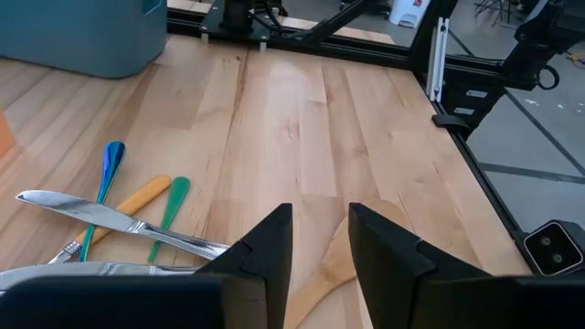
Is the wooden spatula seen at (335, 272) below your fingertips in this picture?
Yes.

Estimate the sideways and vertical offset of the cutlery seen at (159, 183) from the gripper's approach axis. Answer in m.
Left by 0.147 m and down by 0.061 m.

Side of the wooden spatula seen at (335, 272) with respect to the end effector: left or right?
Right.

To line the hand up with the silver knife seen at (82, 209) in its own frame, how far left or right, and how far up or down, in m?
Left by 0.192 m and down by 0.064 m.

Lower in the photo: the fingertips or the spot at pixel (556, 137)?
The fingertips.

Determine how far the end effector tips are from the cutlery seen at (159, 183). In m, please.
Approx. 0.237 m.

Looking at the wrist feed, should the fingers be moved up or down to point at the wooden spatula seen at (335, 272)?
Down.

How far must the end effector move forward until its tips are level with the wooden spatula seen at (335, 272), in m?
Approx. 0.122 m.

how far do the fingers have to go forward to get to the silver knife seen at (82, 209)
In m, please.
Approx. 0.126 m.

